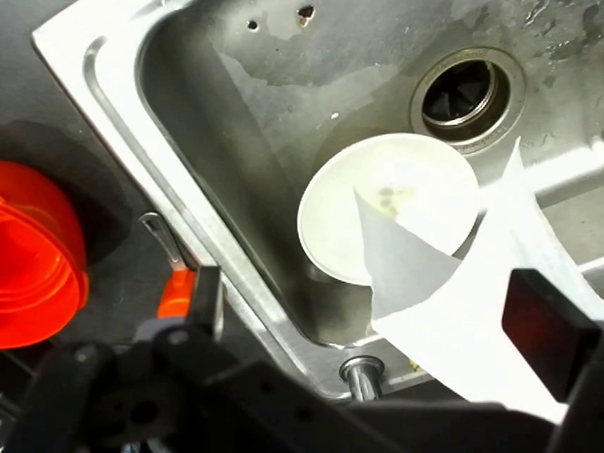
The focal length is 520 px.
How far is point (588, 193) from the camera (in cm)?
54.5
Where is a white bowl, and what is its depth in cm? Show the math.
Location: (410, 174)
Endpoints: (299, 237), (473, 171)
Size in the image = sqrt((473 - 299)^2 + (237 - 171)^2) = 186 px
Actual size ≈ 17.4 cm
Distance from the camera = focal length * actual size / size in the image = 520 * 17.4 / 186 = 48.6 cm
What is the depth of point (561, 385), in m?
0.13
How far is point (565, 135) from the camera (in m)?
0.54
